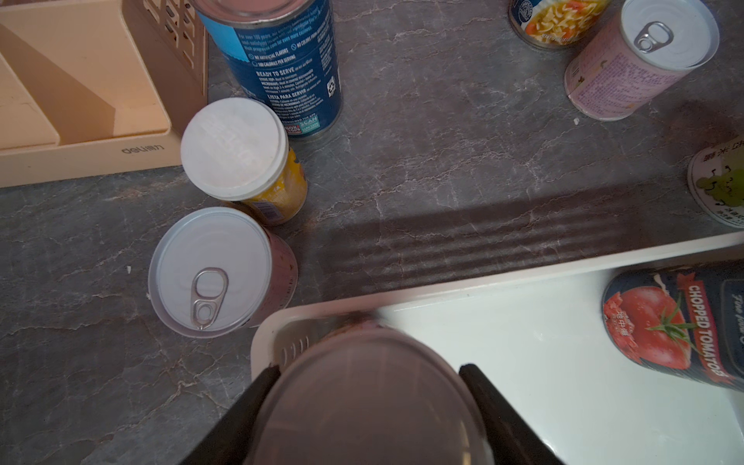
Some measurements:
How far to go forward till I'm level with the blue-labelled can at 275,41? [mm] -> 122 millimeters more.
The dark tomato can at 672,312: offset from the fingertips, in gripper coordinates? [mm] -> The fingertips will meet the dark tomato can at 672,312 after a gripper-frame move of 192 millimeters to the right, 30 millimeters down and 63 millimeters forward.
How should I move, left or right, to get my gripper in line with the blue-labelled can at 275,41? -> It's left for the blue-labelled can at 275,41.
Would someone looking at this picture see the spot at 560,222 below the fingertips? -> No.
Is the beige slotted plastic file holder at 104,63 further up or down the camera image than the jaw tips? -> The beige slotted plastic file holder at 104,63 is further up in the camera image.
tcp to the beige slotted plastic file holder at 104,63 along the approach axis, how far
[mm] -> I'd say 172 millimeters.
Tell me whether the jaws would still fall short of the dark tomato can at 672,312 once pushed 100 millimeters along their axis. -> no
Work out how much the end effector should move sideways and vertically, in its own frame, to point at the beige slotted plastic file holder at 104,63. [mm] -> To line the gripper up with the beige slotted plastic file holder at 104,63 in its own frame, it should move 204 millimeters to the left and 105 millimeters up.
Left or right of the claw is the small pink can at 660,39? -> Should be right.
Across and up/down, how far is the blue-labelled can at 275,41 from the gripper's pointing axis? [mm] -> The sideways and vertical offset from the gripper's axis to the blue-labelled can at 275,41 is 55 millimeters to the left and 112 millimeters up.
